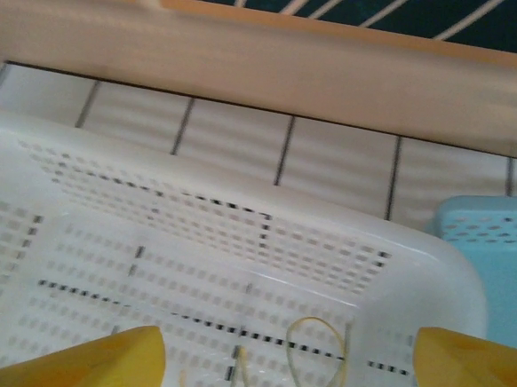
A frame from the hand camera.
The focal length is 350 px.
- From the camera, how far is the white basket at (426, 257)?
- Approx. 0.187 metres.
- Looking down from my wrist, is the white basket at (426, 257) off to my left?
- Nope.
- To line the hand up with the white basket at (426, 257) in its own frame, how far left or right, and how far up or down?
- Right by 0.075 metres / down by 0.032 metres.
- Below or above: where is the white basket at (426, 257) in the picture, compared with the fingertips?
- Above.
